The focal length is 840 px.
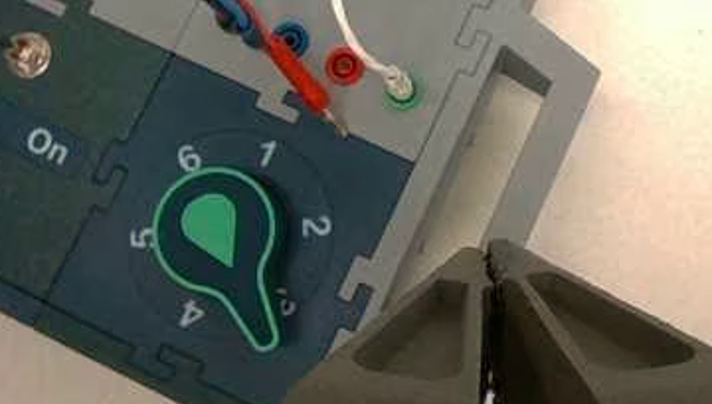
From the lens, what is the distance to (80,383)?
1.303 feet

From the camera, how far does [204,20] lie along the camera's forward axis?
31.2cm

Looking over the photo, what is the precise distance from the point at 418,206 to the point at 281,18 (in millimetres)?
85

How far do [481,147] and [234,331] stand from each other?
0.130 m

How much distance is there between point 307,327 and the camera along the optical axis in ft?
0.975

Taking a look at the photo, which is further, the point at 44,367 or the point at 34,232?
the point at 44,367

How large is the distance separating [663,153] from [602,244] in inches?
1.96

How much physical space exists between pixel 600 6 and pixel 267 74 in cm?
16.7

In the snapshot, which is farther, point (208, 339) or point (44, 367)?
point (44, 367)

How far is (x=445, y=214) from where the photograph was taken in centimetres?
35.9

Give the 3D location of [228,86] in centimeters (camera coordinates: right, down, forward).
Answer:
(-4.5, -4.3, 30.9)

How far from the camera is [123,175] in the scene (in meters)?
0.312

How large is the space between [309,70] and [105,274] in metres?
0.101

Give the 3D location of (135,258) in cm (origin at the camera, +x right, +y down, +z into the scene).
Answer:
(-7.6, 1.9, 30.8)

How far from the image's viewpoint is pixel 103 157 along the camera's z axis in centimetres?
31.3

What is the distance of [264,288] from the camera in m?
0.282

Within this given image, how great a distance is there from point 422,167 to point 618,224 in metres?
0.120

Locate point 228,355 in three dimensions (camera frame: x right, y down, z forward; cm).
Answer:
(-4.3, 5.2, 30.0)

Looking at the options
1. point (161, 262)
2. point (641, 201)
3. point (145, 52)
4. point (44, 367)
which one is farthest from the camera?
point (44, 367)

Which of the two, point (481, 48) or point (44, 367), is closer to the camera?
point (481, 48)

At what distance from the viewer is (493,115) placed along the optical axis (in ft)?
1.163

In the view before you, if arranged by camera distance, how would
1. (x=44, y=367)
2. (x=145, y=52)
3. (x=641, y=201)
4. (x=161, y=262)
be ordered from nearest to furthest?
(x=161, y=262)
(x=145, y=52)
(x=641, y=201)
(x=44, y=367)

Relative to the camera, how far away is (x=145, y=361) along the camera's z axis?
30.4 cm
